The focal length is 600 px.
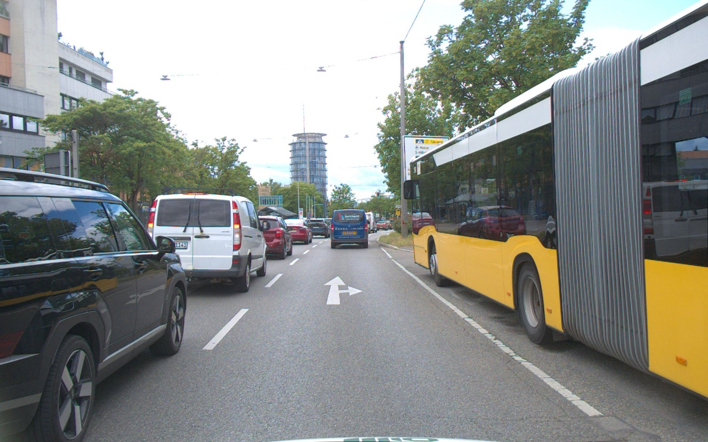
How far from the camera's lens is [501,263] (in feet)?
27.5

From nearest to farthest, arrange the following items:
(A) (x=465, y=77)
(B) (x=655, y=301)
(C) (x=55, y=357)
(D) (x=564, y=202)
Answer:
(C) (x=55, y=357) → (B) (x=655, y=301) → (D) (x=564, y=202) → (A) (x=465, y=77)

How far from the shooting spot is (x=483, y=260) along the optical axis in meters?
9.20

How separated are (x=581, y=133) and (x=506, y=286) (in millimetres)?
3045

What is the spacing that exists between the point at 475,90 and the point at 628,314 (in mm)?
11353

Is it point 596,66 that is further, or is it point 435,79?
point 435,79

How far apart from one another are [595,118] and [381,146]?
3166cm

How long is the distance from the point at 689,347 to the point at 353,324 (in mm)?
5046

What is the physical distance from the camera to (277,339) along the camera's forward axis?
759cm

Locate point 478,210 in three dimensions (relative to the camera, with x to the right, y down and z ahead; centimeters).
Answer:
(188, -10, 941)

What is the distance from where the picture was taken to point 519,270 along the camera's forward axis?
7.71m

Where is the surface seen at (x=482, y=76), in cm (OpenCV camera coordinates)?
(313, -343, 1522)

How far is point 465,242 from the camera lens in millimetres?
10344

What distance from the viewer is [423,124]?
113 feet

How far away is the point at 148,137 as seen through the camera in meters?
50.7

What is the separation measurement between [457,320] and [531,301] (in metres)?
1.67

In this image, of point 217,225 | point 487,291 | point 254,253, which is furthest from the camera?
point 254,253

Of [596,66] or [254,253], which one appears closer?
[596,66]

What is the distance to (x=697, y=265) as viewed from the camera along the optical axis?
162 inches

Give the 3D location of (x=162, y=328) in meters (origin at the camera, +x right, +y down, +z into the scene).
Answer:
(-1.91, 1.03, 5.77)

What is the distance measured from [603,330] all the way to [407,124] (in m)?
29.8

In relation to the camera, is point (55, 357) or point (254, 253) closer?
point (55, 357)

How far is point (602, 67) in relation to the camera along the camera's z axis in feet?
17.4
